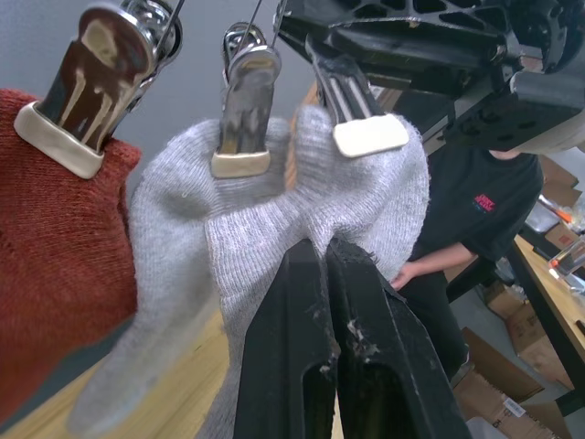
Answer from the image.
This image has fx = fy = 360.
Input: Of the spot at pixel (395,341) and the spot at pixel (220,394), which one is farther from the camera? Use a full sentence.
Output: Comparing the spot at pixel (220,394) with the spot at pixel (395,341), the object at greater depth is the spot at pixel (220,394).
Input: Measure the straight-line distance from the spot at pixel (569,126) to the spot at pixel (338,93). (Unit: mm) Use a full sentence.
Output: Between the spot at pixel (569,126) and the spot at pixel (338,93), the distance is 88mm.
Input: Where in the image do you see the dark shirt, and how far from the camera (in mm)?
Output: (475,201), 952mm
